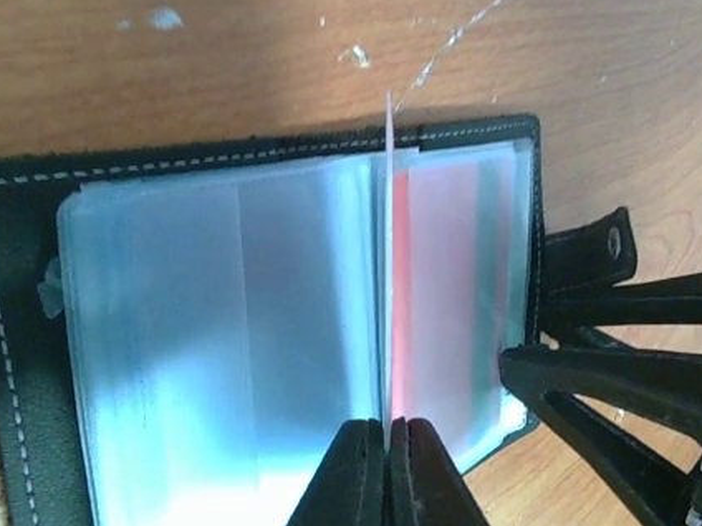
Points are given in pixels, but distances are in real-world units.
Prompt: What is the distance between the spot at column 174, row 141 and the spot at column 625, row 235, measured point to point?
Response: 136 mm

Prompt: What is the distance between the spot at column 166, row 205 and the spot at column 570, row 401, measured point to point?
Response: 131 mm

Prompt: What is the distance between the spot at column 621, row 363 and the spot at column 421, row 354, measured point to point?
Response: 51 mm

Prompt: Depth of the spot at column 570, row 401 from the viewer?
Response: 189 mm

